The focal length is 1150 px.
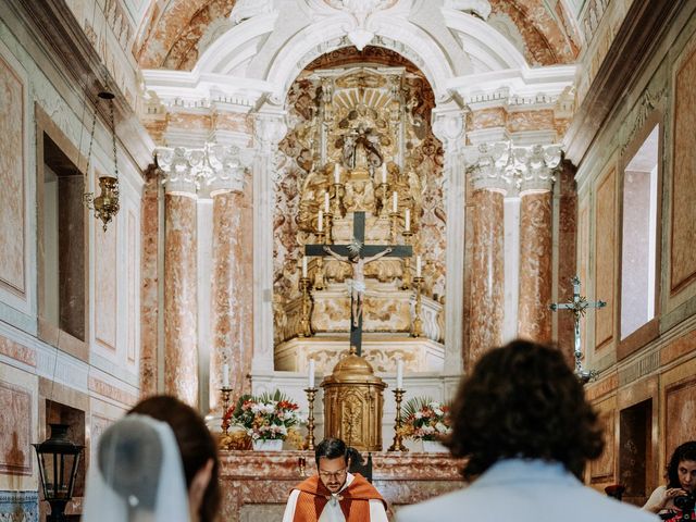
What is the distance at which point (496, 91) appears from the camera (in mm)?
13805

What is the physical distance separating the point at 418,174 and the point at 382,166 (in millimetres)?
532

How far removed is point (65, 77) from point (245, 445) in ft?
14.0

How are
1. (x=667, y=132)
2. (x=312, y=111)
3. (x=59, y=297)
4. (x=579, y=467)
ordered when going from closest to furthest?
(x=579, y=467)
(x=667, y=132)
(x=59, y=297)
(x=312, y=111)

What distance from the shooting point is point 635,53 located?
10.1m

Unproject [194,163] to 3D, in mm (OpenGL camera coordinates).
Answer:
(-1860, 1176, -13883)

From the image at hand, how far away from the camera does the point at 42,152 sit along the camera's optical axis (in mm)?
9992

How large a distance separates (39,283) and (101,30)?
3.36 metres

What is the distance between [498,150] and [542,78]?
100cm

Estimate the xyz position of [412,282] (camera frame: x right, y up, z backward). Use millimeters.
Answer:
(843, -276, -14961)

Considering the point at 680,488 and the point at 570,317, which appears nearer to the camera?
the point at 680,488

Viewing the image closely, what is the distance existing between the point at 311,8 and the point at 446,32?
5.72 ft

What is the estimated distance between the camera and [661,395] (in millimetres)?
9094

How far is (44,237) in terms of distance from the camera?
1064cm

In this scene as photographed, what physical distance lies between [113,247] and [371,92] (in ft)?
16.6

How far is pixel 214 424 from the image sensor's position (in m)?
13.4

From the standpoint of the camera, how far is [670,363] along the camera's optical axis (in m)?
8.84

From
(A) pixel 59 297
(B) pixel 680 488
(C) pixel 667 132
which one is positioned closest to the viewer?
(B) pixel 680 488

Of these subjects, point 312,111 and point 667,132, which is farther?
point 312,111

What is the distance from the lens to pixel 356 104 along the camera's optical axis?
16.1 m

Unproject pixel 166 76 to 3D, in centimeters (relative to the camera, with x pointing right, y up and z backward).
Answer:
(-219, 223, -1390)

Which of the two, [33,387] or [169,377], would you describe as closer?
[33,387]

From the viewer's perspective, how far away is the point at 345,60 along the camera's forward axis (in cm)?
1625
